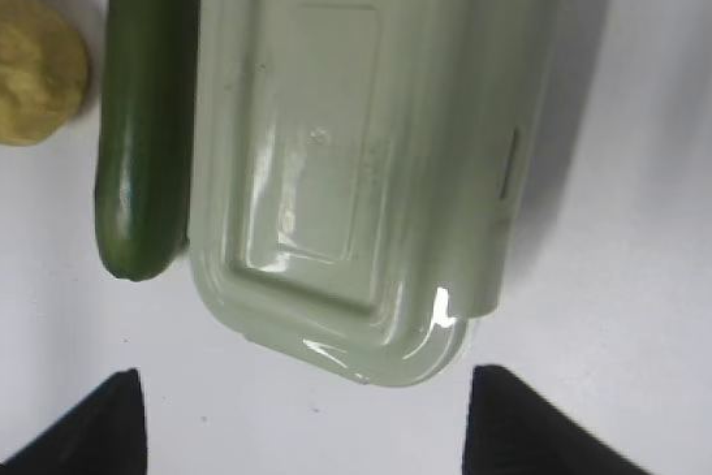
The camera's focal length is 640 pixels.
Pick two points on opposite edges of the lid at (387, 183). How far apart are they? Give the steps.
True span ≈ 10.2 cm
Endpoints: (194, 173), (519, 190)
Apparent span = sqrt((519 - 194)^2 + (190 - 173)^2) = 325 px
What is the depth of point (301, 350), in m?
0.204
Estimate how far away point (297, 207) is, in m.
0.191
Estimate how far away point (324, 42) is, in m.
0.176
